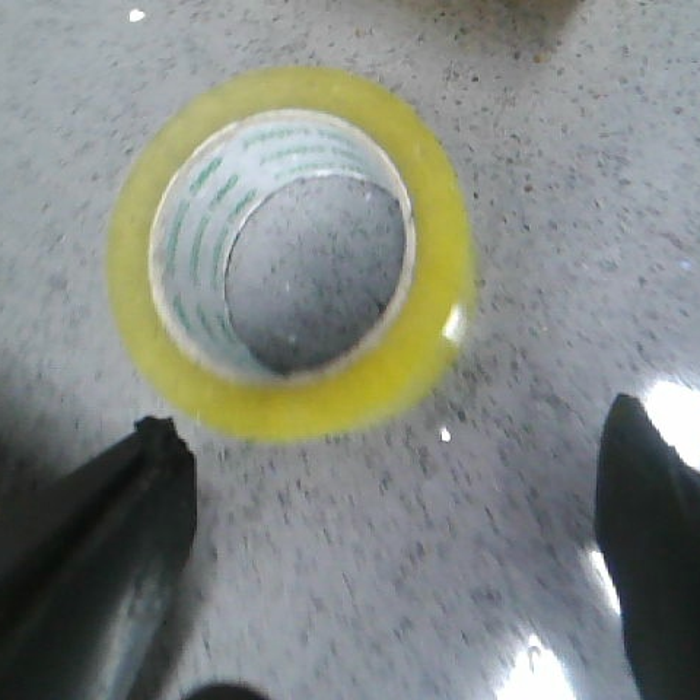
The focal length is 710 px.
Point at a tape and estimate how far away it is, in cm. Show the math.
Pixel: (270, 130)
Endpoints: (260, 72), (316, 437)
Apparent size = √((316 − 260)² + (437 − 72)²) = 369 px
Actual size ≈ 11.4 cm
Distance = focal length × actual size ÷ apparent size = 710 × 11.4 ÷ 369 = 21.9 cm
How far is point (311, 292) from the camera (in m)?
0.259
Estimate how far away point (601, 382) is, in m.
0.235
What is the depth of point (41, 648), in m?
0.072
